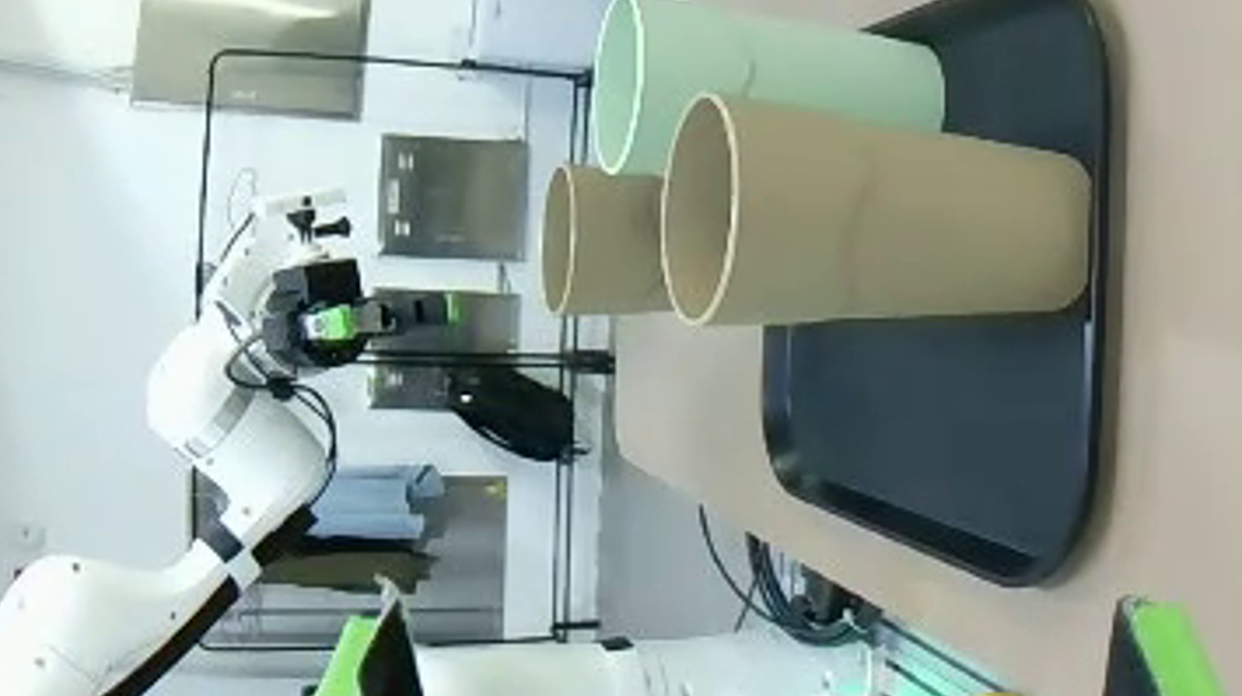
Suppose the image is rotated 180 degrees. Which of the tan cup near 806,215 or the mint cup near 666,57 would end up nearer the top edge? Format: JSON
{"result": "the tan cup"}
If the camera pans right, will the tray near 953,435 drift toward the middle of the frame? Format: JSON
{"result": "yes"}
